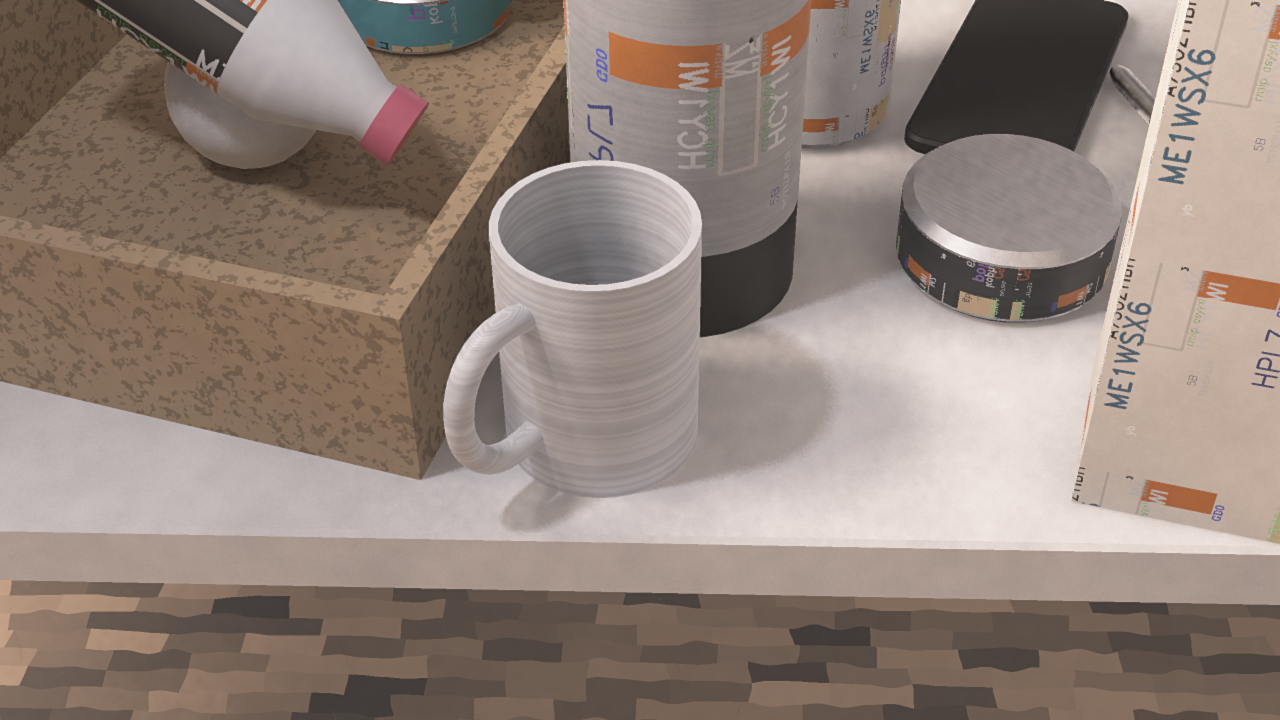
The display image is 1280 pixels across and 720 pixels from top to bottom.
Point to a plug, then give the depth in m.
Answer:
(1133, 91), 0.767 m

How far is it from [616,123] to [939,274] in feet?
0.476

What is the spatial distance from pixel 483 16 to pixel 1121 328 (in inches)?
14.81

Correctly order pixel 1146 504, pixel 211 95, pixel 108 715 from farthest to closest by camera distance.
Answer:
pixel 108 715 → pixel 211 95 → pixel 1146 504

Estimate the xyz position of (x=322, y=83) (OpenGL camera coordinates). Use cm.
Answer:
(-12.0, 10.5, -64.9)

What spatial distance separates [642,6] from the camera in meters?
0.564

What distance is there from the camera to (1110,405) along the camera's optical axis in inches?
22.04

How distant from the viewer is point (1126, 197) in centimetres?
72.2

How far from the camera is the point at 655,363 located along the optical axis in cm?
56.2

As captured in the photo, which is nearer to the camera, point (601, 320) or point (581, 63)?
point (601, 320)

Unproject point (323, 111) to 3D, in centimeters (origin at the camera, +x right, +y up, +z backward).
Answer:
(-12.1, 9.5, -65.6)

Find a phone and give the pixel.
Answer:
(1020, 72)

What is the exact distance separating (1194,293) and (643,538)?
197mm

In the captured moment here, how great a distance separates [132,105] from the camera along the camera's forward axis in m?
0.775

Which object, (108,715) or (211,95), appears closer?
(211,95)

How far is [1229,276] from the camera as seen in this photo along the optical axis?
0.514 meters

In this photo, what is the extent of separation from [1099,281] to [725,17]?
0.198 meters

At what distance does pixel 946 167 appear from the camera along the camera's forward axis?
68.0 centimetres

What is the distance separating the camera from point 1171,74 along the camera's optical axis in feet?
1.569
